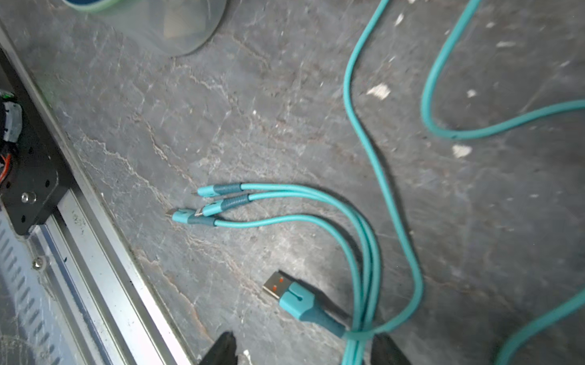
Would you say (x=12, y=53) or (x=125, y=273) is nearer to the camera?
(x=125, y=273)

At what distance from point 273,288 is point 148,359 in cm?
11.1

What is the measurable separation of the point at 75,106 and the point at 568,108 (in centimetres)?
34.6

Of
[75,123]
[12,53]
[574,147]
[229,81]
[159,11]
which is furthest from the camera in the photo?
[12,53]

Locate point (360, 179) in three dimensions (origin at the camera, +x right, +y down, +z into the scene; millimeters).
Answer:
(38, -1, 150)

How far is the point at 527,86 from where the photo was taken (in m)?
0.124

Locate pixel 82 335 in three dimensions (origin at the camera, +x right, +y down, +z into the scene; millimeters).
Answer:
(-163, 112, 216)

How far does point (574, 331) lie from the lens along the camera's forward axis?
10.7cm

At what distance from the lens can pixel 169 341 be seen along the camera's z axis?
185mm

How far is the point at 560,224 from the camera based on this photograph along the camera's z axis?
0.371 feet

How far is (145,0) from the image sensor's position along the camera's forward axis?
0.508 feet

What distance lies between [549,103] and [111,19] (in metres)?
0.234

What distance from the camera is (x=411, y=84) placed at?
0.475 feet

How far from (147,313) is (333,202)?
155 mm

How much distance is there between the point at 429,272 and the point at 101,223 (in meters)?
0.240

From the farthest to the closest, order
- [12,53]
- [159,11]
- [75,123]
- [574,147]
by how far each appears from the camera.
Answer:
[12,53] > [75,123] > [159,11] > [574,147]

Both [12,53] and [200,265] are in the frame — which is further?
[12,53]

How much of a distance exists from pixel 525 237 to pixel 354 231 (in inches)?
3.12

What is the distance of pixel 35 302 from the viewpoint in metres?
0.241

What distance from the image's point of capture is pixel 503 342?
11.6 centimetres

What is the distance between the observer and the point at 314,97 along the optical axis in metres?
0.165

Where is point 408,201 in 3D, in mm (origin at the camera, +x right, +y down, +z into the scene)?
(62, 9, 139)
